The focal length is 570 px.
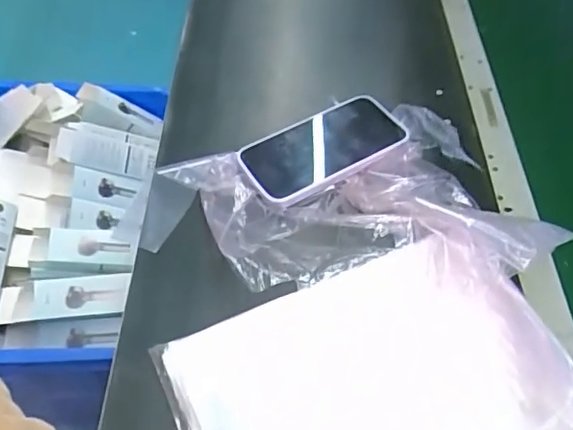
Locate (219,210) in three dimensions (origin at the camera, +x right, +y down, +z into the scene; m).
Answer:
(-0.055, -0.004, 0.470)

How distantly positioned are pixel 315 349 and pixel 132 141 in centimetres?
75.1

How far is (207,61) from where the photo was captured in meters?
0.57

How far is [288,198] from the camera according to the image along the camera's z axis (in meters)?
0.48

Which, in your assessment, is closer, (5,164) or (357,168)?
(357,168)

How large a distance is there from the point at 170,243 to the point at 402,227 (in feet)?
0.61

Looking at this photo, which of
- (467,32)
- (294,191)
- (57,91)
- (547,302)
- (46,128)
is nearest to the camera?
(547,302)

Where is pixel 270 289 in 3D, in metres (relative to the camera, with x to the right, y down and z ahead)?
(-0.012, 0.055, 0.424)

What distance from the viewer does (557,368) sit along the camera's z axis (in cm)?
38.5

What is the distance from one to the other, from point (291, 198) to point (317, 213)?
0.03 metres

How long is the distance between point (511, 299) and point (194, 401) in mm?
234

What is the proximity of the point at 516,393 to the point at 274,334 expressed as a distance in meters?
0.17

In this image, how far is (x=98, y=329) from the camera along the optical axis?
0.87 metres

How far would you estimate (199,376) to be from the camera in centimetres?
39.0

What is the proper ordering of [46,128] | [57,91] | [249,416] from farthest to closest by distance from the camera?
[57,91], [46,128], [249,416]

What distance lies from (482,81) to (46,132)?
0.72 m

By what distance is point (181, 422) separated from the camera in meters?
0.38

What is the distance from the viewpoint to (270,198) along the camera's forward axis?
47.5 centimetres

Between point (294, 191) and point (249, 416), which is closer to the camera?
point (249, 416)

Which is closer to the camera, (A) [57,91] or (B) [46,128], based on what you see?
(B) [46,128]

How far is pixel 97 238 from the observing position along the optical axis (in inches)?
36.34

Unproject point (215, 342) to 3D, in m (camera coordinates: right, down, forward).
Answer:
(-0.051, 0.091, 0.407)

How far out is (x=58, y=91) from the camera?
1.10m
